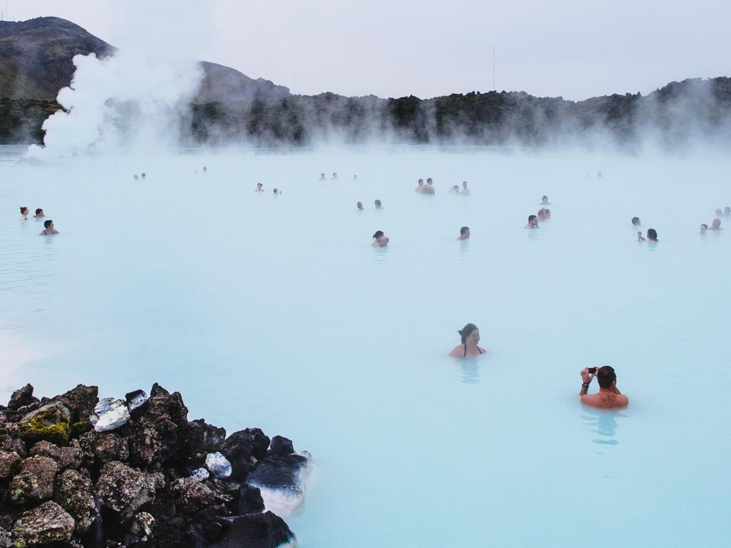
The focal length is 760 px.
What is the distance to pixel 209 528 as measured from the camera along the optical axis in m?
3.87

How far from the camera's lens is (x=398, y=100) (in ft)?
162

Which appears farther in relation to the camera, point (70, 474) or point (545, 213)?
point (545, 213)

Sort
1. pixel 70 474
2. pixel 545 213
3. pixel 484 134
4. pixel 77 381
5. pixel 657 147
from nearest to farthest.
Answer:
pixel 70 474 → pixel 77 381 → pixel 545 213 → pixel 657 147 → pixel 484 134

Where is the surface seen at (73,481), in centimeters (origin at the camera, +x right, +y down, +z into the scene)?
(-145, 103, 375)

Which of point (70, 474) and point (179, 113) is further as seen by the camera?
point (179, 113)

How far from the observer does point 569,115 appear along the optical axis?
45.3 metres

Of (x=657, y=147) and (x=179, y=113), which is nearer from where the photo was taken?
(x=657, y=147)

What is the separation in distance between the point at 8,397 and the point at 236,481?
8.45 ft

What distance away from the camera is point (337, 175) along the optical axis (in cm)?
2809

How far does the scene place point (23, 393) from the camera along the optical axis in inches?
196

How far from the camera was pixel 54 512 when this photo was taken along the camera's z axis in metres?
3.55

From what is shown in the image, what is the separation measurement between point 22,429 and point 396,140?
1707 inches

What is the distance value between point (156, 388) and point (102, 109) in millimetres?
33539

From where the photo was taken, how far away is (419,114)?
155ft

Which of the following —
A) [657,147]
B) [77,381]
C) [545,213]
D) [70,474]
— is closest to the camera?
[70,474]

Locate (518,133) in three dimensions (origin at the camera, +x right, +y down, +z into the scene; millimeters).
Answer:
(9018, -8320, 44554)

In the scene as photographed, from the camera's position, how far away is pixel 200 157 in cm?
3791

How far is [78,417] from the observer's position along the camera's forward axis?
15.1 ft

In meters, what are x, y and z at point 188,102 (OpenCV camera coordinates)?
(-11.28, -10.95, 48.10)

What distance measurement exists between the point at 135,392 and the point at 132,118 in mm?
36426

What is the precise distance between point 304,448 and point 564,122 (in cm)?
4261

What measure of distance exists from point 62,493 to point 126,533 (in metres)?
0.37
